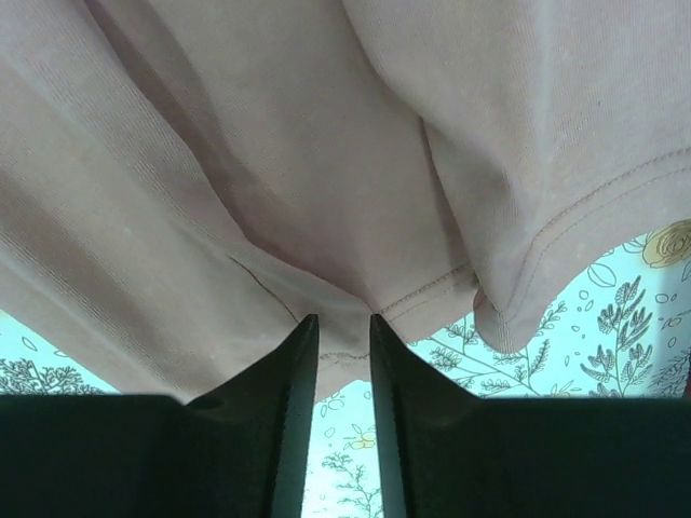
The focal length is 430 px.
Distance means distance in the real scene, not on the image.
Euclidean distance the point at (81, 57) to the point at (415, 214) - 4.0 inches
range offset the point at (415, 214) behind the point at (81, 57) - 2.0 inches
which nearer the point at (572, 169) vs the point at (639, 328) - the point at (572, 169)
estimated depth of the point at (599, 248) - 6.2 inches
